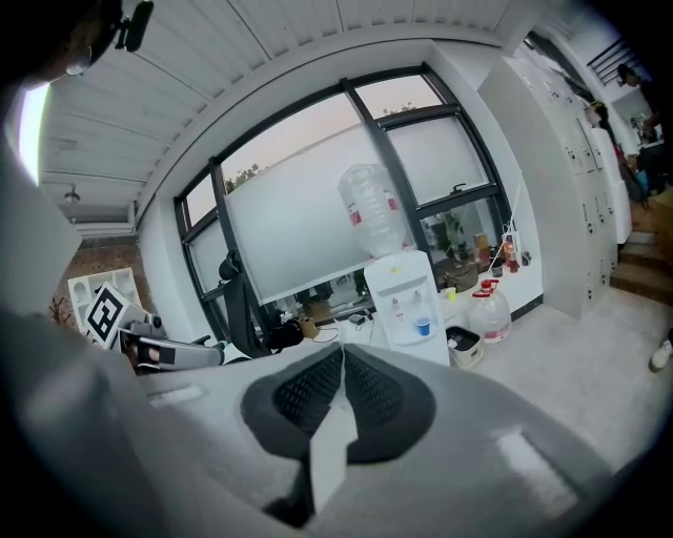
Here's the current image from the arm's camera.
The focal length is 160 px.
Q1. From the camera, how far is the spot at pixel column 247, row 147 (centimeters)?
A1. 142.1 centimeters

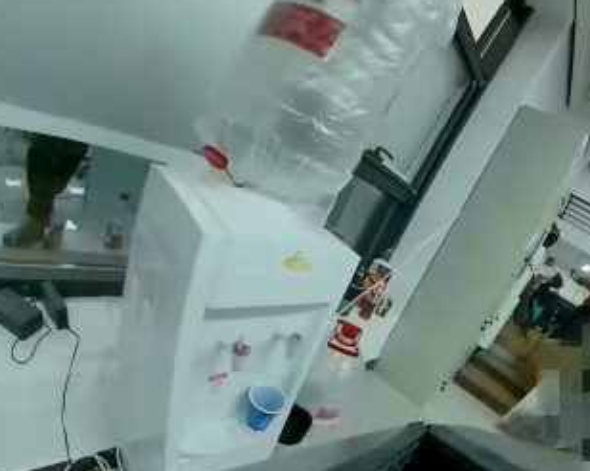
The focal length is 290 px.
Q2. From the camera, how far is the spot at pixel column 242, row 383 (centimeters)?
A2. 53.6 centimeters

